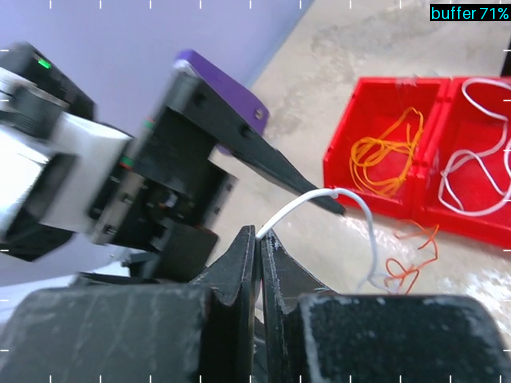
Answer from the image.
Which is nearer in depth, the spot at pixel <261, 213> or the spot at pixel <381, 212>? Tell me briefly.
It looks like the spot at pixel <381, 212> is nearer.
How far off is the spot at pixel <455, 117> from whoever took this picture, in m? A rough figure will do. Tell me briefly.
I'd estimate 0.39 meters.
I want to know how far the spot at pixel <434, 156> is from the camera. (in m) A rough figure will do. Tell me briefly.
The camera is 0.35 meters from the spot at pixel <434, 156>.
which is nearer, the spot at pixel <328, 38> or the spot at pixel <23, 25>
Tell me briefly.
The spot at pixel <23, 25>, it seems.
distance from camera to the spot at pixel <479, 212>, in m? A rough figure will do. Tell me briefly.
Looks like 0.36 meters.
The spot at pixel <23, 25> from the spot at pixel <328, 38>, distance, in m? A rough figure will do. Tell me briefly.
Somewhere around 0.52 meters.
